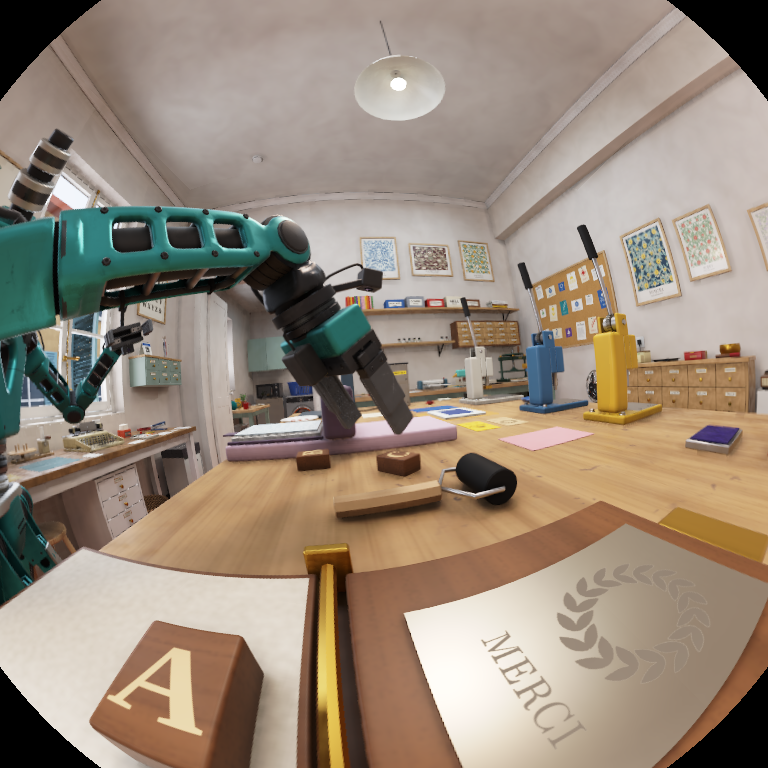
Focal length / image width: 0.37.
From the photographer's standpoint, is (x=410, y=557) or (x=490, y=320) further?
(x=490, y=320)

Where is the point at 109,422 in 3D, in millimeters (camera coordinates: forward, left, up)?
(1458, 2080, -292)

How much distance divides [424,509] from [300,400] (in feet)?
17.069

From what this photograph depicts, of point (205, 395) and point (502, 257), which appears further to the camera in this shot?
point (502, 257)

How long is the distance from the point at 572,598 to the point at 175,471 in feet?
9.425

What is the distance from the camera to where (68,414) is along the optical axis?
0.480m

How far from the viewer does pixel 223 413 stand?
10.398 feet

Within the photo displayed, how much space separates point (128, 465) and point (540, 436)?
1.989 meters

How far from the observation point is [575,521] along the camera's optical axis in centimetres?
13.2

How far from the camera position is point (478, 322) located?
3002mm

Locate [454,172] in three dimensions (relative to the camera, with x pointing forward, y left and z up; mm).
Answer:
(2564, -795, 2384)

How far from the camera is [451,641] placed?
0.069 metres

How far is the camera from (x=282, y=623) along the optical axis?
82mm

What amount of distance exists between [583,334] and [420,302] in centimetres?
168.4

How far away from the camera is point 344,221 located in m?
2.940

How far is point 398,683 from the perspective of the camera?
0.178 feet

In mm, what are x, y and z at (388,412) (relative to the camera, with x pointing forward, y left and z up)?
(277, -4, -28)

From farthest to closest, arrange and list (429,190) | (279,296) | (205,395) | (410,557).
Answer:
(429,190), (205,395), (279,296), (410,557)

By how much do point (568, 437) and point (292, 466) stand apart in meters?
0.461

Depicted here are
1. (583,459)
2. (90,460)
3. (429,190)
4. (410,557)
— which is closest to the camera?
(410,557)

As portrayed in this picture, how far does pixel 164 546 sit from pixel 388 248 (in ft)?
10.850

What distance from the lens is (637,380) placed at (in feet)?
4.503
